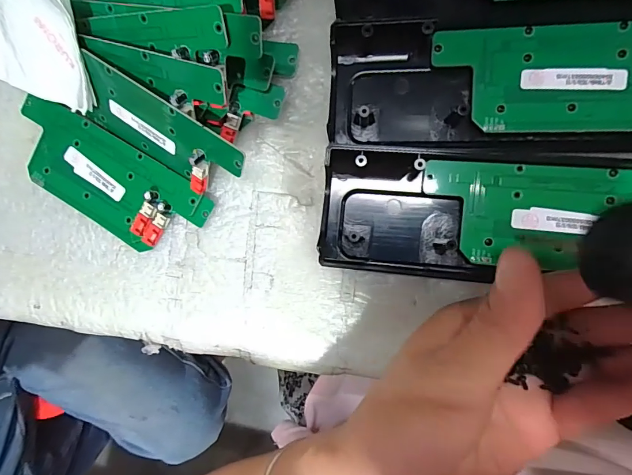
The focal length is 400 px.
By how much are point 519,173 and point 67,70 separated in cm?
25.7

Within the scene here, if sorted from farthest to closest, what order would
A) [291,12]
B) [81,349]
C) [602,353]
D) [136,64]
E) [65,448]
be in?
1. [65,448]
2. [81,349]
3. [291,12]
4. [136,64]
5. [602,353]

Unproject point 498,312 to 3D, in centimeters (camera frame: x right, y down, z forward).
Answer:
(6.0, 2.5, 13.5)

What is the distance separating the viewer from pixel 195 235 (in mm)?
252

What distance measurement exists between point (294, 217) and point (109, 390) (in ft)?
1.296

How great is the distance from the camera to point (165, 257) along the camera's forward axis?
0.253 metres

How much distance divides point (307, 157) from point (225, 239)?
2.83 inches

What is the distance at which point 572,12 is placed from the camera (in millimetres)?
217

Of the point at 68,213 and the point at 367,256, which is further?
the point at 68,213

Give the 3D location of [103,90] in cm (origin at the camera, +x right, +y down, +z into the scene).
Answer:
(-12.5, -8.7, 22.9)

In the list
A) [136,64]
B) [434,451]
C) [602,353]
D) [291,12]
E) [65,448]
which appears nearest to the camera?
[434,451]

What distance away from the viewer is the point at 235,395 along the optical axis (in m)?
1.020

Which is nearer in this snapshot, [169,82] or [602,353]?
[602,353]

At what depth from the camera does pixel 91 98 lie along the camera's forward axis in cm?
23.2

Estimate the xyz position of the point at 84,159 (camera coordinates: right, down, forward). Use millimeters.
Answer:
(-153, -51, 255)

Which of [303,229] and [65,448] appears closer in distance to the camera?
[303,229]

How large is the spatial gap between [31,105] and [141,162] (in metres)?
0.089

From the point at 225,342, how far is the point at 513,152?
20.0cm

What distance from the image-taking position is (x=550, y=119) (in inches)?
8.53

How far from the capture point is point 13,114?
0.263 metres

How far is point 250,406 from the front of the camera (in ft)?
3.387

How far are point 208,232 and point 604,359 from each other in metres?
0.210

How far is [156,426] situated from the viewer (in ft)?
1.590
